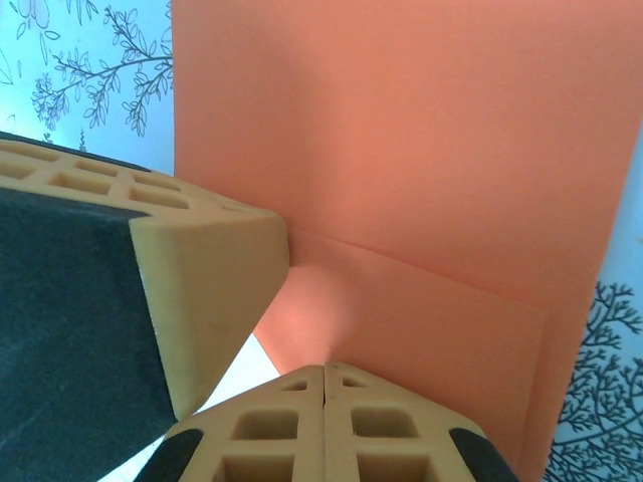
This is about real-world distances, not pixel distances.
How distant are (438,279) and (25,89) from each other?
0.515ft

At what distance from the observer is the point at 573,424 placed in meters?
0.068

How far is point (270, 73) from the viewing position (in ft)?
0.280

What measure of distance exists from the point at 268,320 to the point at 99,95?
86 millimetres

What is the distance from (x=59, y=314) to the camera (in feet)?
0.169

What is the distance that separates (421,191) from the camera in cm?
7.4

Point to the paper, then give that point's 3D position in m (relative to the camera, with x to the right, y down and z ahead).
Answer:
(423, 151), at (0.018, -0.016, 0.072)

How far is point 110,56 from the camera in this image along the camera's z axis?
113mm

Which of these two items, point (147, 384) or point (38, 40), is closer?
point (147, 384)

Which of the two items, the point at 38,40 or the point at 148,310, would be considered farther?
the point at 38,40

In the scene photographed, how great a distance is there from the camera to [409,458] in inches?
2.34

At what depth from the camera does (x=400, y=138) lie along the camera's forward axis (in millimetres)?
74

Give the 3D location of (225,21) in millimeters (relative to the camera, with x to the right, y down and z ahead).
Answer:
(-22, -49, 89)

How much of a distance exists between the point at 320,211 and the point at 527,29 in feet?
0.160

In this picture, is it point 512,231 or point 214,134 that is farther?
point 214,134

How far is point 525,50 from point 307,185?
1.83 inches

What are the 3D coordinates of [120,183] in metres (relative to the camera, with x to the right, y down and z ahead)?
(-0.037, -0.010, 0.071)

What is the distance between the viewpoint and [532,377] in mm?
70
